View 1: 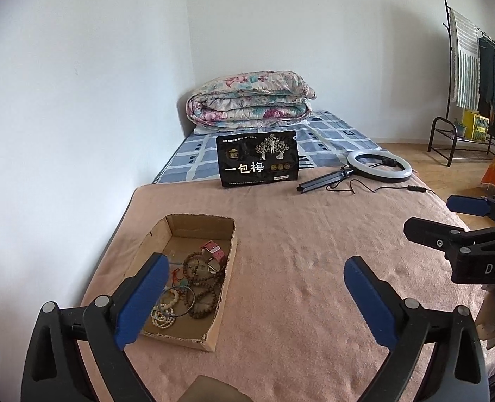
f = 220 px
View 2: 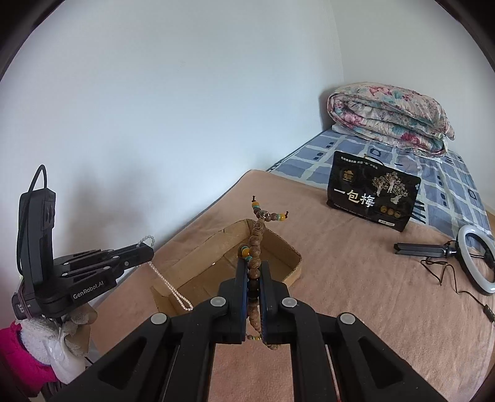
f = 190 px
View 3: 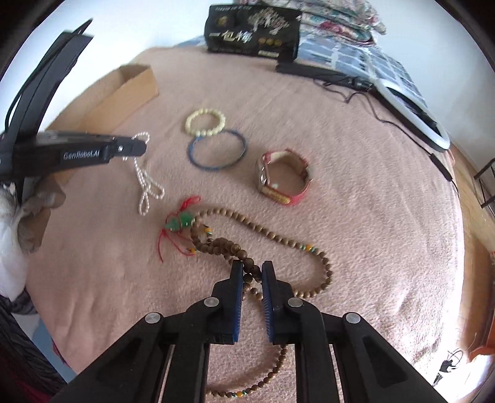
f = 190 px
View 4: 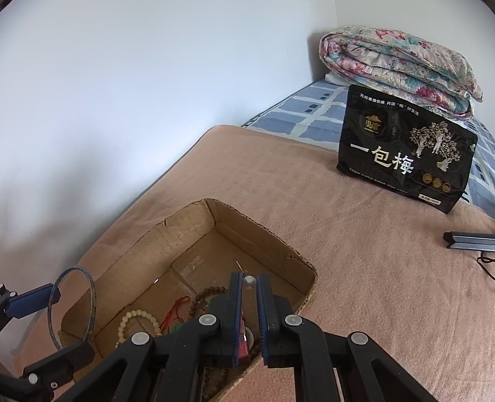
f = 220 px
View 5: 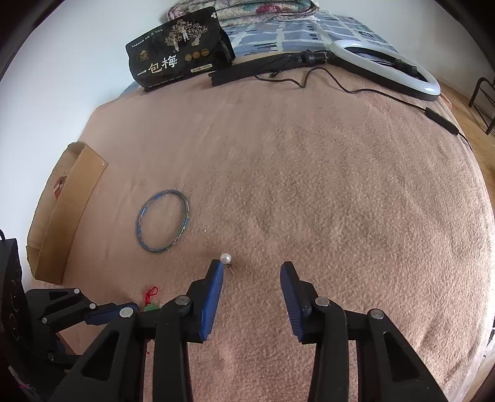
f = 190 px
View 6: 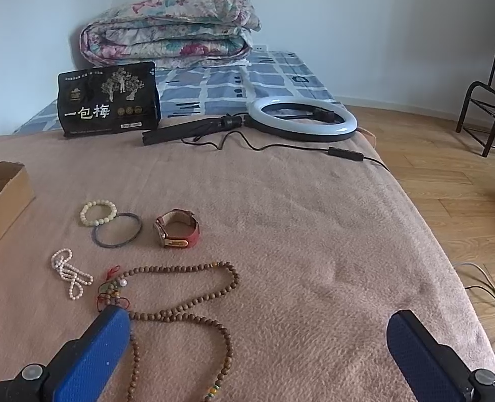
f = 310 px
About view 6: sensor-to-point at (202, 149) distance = 0.584 metres
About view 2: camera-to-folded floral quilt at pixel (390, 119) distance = 0.685 metres
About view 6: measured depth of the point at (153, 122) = 0.647 metres
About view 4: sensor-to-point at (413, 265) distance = 0.215 metres
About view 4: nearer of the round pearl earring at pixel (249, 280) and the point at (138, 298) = the round pearl earring at pixel (249, 280)
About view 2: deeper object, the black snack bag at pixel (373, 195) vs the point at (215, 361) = the black snack bag at pixel (373, 195)
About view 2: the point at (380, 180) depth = 0.369 metres
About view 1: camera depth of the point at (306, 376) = 0.220 metres
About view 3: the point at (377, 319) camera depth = 0.139 metres
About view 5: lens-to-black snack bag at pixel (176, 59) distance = 0.280 metres
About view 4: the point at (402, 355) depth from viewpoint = 0.142 metres
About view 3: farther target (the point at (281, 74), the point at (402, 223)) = the point at (281, 74)
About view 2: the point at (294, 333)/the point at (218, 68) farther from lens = the point at (218, 68)
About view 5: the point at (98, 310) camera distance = 0.121 metres
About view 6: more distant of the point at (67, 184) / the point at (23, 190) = the point at (67, 184)
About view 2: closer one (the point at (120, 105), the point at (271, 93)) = the point at (120, 105)
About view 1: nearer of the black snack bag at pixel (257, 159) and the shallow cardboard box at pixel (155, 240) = the shallow cardboard box
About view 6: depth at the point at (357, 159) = 0.567 metres
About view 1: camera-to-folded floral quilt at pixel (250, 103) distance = 1.149 metres
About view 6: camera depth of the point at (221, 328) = 0.285 metres
